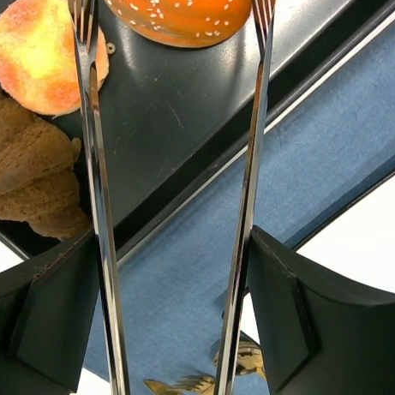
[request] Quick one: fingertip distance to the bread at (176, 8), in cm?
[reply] about 10.2 centimeters
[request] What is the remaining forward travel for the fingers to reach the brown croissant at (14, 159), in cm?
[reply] about 5.2 centimeters
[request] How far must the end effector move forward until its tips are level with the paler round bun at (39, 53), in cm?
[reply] about 8.8 centimeters
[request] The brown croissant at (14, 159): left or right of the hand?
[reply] left
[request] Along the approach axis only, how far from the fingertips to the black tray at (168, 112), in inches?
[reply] about 3.8 inches
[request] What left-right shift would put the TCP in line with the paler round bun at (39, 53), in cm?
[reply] 7.1 centimeters to the left
